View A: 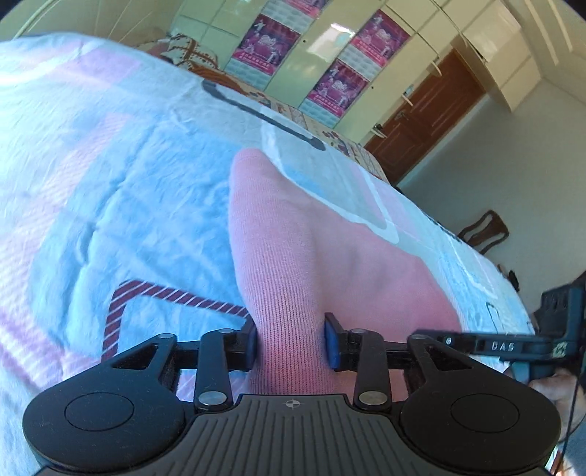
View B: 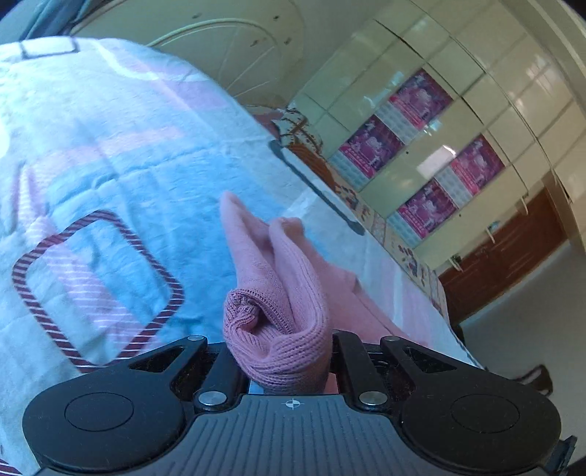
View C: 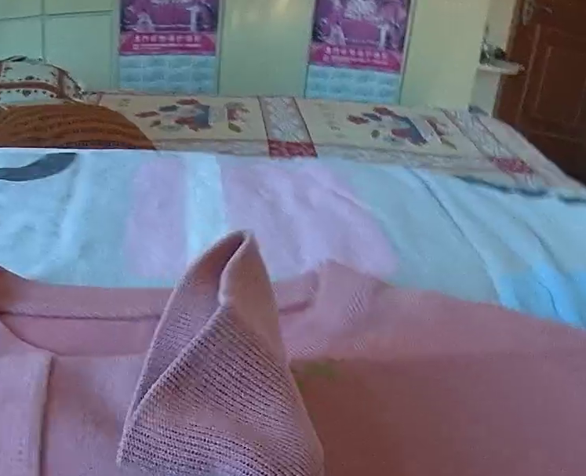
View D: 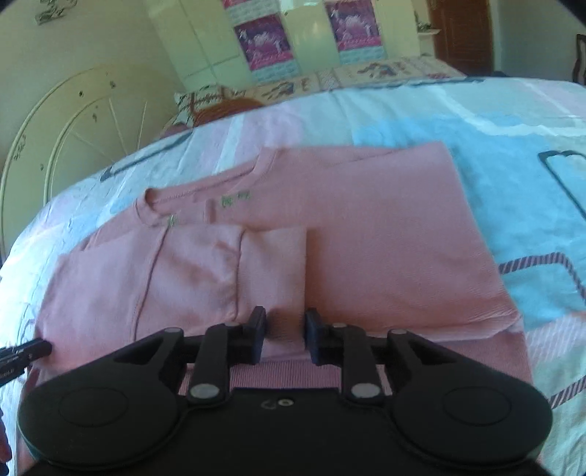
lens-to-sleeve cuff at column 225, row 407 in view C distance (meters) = 0.13
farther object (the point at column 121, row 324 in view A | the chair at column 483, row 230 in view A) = chair at column 483, row 230 in view A
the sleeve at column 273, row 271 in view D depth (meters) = 0.20
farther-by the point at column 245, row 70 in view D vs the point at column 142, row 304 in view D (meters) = 1.69
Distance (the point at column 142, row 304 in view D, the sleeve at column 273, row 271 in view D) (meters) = 0.13
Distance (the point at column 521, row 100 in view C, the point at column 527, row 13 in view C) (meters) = 0.50
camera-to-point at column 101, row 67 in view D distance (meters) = 1.01
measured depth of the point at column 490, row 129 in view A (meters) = 2.52
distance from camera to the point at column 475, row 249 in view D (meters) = 0.16
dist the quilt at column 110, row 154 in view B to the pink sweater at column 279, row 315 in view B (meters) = 0.23
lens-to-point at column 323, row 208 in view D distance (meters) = 0.23
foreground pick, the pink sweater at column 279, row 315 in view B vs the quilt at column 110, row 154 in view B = pink sweater
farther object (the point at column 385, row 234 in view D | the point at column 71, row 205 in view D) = point at column 71, row 205 in view D
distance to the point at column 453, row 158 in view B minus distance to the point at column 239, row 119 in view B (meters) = 1.51
